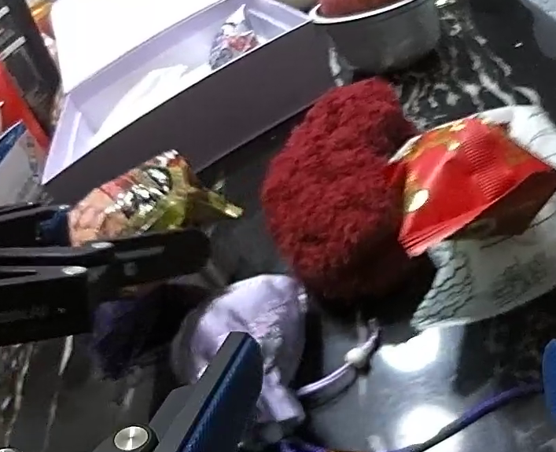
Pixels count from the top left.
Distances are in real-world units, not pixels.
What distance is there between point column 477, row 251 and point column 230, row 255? 15.0 cm.
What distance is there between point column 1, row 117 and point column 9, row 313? 42.9 cm.
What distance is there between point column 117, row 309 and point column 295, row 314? 9.7 cm.
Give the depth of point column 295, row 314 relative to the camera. 18.3 cm.
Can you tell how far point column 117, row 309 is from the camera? 22.7 cm.
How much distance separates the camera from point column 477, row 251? 13.8 cm.
